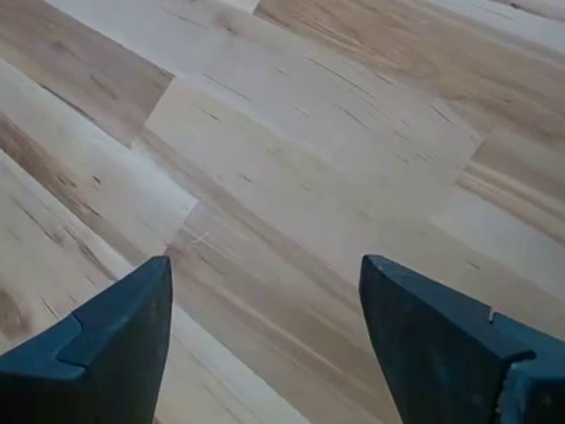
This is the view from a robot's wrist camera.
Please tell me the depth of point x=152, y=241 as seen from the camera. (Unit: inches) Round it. around 8 in
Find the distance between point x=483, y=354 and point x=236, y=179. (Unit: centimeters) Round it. around 15 cm
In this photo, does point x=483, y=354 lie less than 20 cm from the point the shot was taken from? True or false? true
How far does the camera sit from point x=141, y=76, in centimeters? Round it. around 23 cm
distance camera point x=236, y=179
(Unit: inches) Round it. around 8 in
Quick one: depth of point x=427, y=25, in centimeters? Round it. around 19 cm
